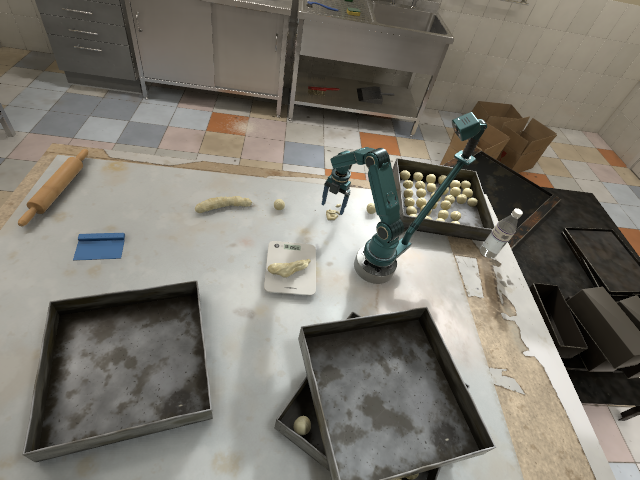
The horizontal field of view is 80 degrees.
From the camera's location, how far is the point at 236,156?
9.740ft

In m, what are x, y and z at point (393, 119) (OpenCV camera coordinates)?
(0.722, -1.184, 3.740)

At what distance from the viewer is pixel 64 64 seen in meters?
3.080

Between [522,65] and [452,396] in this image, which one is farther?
[522,65]

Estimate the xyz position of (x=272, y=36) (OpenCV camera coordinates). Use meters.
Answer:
(-0.368, -1.575, 2.946)

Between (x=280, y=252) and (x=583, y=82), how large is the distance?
13.336 feet

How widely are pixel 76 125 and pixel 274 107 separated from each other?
161.1cm

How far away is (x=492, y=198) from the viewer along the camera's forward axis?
2.142 meters

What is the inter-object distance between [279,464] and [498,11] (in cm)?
387.8

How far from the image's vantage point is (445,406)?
100.2cm

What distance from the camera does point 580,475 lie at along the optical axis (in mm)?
1014

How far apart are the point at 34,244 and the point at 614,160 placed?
4.820 m

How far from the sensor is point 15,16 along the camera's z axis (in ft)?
10.896

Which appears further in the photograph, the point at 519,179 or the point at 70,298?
the point at 519,179

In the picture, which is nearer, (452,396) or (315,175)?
(452,396)

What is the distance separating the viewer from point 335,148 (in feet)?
10.671

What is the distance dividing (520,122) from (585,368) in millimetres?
2564

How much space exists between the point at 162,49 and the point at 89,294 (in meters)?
2.544

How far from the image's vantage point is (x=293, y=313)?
1203 mm

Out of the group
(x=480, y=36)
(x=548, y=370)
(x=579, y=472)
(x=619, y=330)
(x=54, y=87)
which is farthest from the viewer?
(x=480, y=36)

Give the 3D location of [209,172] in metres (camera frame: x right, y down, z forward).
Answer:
(-0.460, -0.281, 1.586)

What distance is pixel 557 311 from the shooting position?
1.612 m

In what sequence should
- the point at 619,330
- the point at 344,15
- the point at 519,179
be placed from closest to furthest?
the point at 619,330 < the point at 519,179 < the point at 344,15
